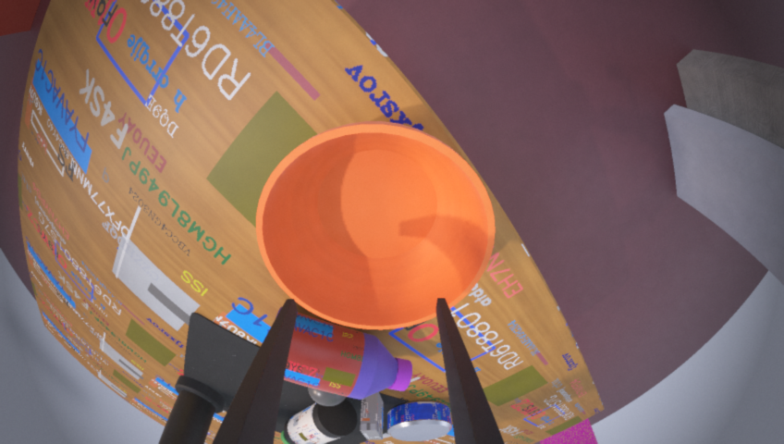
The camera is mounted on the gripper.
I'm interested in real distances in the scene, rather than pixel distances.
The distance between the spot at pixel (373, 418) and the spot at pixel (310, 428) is 9 cm.
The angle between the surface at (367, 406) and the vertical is 0 deg.
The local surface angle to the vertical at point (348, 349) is 12 deg.
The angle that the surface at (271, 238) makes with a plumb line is 6 deg.
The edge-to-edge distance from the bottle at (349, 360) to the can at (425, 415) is 10 cm.
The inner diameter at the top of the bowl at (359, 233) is 11 cm.
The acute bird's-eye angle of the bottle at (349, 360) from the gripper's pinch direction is 23 deg.
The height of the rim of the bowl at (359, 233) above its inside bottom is 4 cm.
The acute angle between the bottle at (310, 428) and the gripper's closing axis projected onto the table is 52 deg.
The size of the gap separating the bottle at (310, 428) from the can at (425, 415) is 4 cm.
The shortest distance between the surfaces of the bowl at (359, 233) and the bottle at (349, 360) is 5 cm.
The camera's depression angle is 61 deg.
